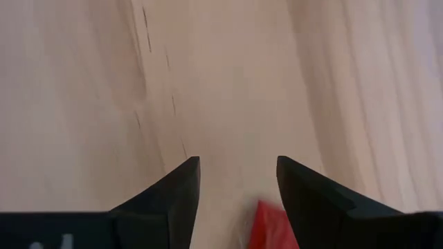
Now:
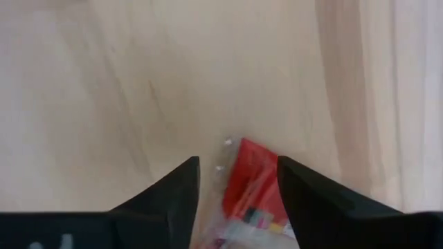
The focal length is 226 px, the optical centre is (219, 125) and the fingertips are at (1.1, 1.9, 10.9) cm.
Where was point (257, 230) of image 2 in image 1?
out of view
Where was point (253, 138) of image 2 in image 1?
[267, 200]
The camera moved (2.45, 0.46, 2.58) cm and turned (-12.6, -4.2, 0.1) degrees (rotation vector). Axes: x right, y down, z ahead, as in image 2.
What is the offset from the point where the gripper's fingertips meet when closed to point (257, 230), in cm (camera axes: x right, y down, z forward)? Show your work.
Match in image 1: out of view, so can't triangulate
Estimated depth ≈ 13.7 cm
Right of the camera = (x − centre x) × depth ÷ focal length = (257 − 219) × 13.7 ÷ 226 = 2.3 cm
Down from the camera = (y − centre y) × depth ÷ focal length = (230 − 125) × 13.7 ÷ 226 = 6.4 cm
From the fingertips = (right, down, depth) − fingertips = (2.3, 6.4, 13.7) − (1.1, 1.9, 10.9) = (1.2, 4.5, 2.8) cm
Between the fingers? no
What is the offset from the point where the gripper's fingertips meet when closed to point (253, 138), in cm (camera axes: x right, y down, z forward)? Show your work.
Match in image 1: (267, 200)
Lens distortion: small
Without the rotation = (267, 200) rotated by (12.6, 4.2, -0.1) degrees = (282, 149)
Shift in x = 282 − 253 = 29 px
Pixels from centre = 282 − 219 = 63 px
Depth = (focal length × move right − pixels from centre × move ahead) ÷ shift = (226 × 2.45 − 63 × 2.58) ÷ 29 = (553.7 − 162.54) ÷ 29 = 391.16 ÷ 29 = 13.5 cm
Right of the camera = (x − centre x) × depth ÷ focal length = (253 − 219) × 13.5 ÷ 226 = 2.0 cm
Down from the camera = (y − centre y) × depth ÷ focal length = (138 − 125) × 13.5 ÷ 226 = 0.8 cm
From the fingertips = (right, down, depth) − fingertips = (2.0, 0.8, 13.5) − (1.1, 1.9, 10.9) = (0.9, -1.1, 2.6) cm
Between the fingers? no
